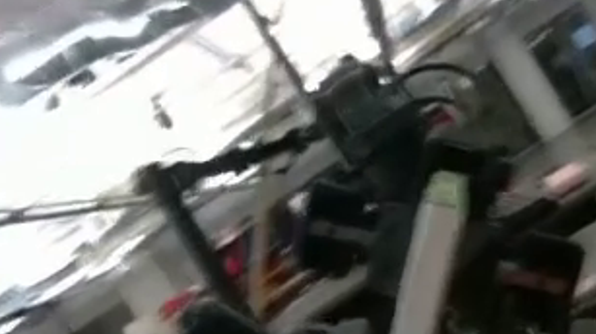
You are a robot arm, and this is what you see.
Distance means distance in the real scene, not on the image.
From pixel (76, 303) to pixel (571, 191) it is 4.01 metres.
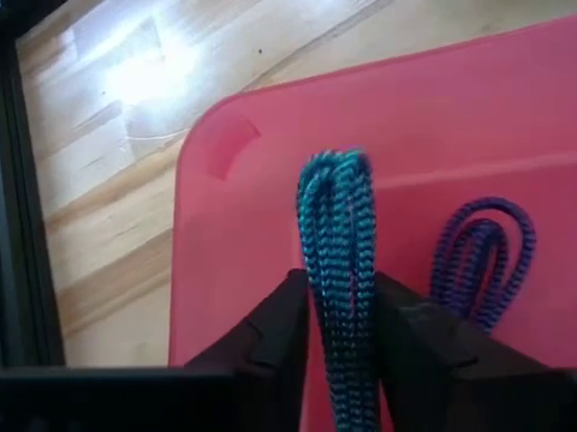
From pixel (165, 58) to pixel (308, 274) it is 0.16 metres.
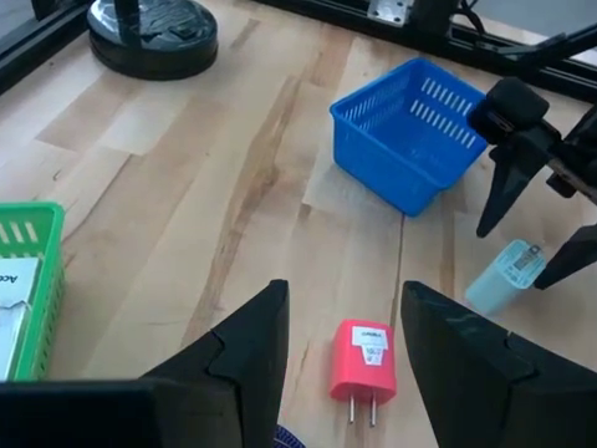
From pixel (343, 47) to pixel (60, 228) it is 0.40 metres.
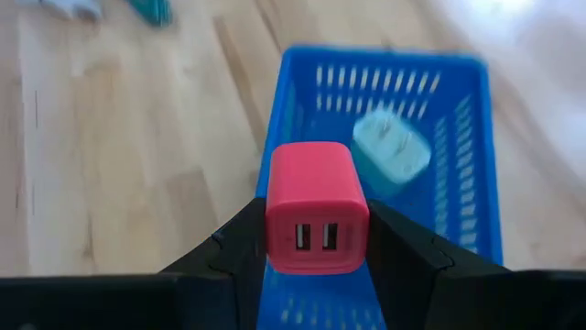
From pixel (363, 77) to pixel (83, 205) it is 0.22 metres.
